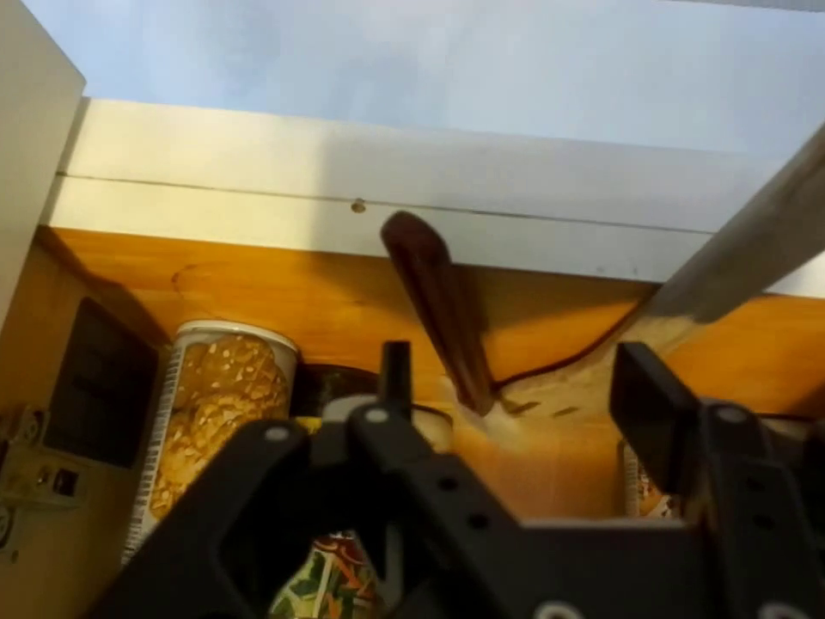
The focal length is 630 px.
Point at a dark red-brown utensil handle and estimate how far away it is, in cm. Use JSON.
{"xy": [443, 319], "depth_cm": 20.0}
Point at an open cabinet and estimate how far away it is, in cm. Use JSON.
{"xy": [228, 267], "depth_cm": 20.5}
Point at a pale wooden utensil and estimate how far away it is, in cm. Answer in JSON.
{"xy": [778, 207], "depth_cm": 14.1}
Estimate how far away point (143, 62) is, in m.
0.550
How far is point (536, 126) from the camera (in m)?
0.541
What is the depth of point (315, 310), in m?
0.236
